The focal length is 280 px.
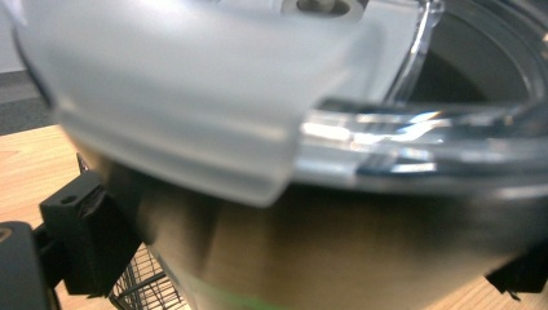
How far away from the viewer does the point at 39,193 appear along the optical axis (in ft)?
1.010

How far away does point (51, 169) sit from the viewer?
13.03 inches

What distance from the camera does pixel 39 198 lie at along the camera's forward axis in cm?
30.4

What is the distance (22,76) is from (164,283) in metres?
1.659

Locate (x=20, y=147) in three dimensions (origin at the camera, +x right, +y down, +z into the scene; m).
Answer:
(-0.317, -0.008, 0.349)

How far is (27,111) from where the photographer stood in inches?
47.40

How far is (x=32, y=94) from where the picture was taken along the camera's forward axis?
4.202 ft

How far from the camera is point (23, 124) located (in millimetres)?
1150

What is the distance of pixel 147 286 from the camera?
0.821 feet

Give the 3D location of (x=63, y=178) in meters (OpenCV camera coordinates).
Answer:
(-0.243, 0.029, 0.323)

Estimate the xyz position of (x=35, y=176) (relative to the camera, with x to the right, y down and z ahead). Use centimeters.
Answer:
(-27.5, 2.5, 32.2)

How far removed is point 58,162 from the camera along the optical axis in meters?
0.340

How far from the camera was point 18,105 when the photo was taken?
48.30 inches
